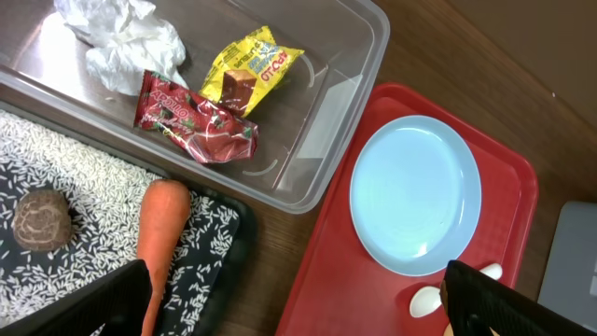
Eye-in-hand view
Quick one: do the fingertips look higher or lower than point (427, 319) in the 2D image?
In the 2D image, the fingertips appear higher than point (427, 319).
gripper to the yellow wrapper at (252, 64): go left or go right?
The yellow wrapper at (252, 64)? left.
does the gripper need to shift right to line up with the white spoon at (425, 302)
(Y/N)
Y
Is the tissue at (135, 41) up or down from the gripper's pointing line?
In the end effector's frame, the vertical direction toward the tissue at (135, 41) is up.
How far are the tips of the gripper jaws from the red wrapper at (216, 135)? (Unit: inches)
It's 7.5 inches.
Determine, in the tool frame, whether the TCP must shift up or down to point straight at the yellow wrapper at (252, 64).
In the end effector's frame, pointing straight at the yellow wrapper at (252, 64) requires the gripper to move up.
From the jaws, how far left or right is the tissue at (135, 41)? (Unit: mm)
Something like 134 millimetres left.
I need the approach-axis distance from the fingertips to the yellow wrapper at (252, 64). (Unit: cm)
It's 21.8 centimetres.
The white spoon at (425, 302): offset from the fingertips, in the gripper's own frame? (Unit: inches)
In the gripper's frame, the offset from the fingertips to the white spoon at (425, 302) is 6.0 inches right, 9.0 inches down and 7.1 inches forward.
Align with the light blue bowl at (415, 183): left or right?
I'd say right.
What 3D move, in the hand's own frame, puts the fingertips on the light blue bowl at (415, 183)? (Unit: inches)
Shift 5.6 inches right, 4.2 inches down and 10.0 inches forward.
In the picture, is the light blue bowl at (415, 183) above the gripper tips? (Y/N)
Y.
